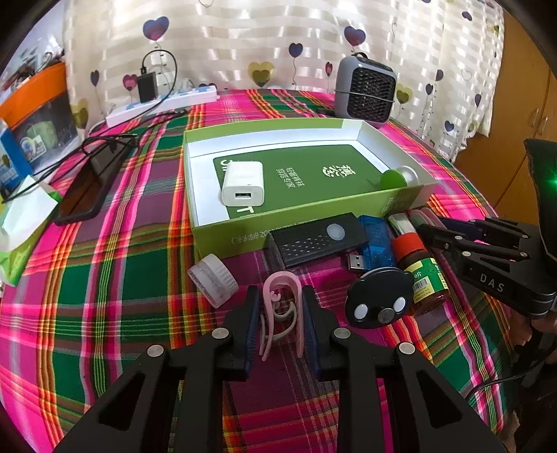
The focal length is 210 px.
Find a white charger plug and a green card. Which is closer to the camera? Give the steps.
White charger plug: at (242, 186), depth ~ 15.7 cm
Green card: at (300, 175), depth ~ 20.6 cm
Compare the depths: 15.7 < 20.6
Closer to the camera: white charger plug
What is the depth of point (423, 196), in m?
0.19
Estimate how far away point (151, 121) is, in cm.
30.5
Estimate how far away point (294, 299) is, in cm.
12.4
